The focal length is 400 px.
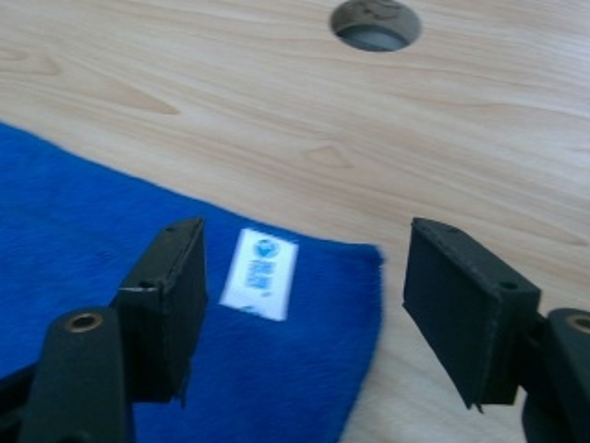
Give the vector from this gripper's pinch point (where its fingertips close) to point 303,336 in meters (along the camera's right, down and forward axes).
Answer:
(0.000, 0.032, 0.021)

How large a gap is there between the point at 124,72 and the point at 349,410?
18.4cm

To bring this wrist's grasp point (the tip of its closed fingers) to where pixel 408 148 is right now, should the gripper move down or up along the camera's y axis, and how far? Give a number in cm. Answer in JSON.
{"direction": "up", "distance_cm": 3.8}

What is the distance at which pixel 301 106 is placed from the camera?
0.617 ft

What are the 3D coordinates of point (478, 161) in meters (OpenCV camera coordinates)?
(0.077, -0.025, 0.174)

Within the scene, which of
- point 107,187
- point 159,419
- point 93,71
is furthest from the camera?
point 93,71

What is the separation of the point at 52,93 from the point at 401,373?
199 mm

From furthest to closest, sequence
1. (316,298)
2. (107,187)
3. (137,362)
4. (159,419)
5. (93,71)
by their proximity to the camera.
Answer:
(93,71) > (107,187) > (316,298) > (159,419) > (137,362)

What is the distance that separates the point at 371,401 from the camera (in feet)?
0.41

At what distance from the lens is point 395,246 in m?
0.15

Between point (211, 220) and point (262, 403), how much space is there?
0.07m

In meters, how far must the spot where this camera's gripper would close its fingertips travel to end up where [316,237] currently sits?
0.04

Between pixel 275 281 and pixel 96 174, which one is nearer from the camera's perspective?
pixel 275 281

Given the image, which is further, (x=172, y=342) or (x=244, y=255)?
(x=244, y=255)

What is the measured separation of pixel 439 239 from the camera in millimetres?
89

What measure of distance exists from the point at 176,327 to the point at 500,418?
0.11m

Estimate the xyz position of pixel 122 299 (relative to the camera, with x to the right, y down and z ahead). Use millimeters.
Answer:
(-30, 13, 67)

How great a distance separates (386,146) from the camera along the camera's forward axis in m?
0.18

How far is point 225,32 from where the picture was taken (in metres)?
0.22

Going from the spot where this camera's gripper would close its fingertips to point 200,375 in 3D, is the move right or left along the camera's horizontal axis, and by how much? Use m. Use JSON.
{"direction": "left", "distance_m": 0.032}

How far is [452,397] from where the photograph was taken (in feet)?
0.41

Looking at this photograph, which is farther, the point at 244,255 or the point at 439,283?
the point at 244,255

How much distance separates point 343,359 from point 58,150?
148 millimetres

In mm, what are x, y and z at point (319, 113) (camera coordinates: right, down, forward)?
(11, -50, 186)

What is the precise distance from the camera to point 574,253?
0.15 m

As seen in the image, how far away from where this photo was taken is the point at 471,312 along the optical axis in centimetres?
7.6
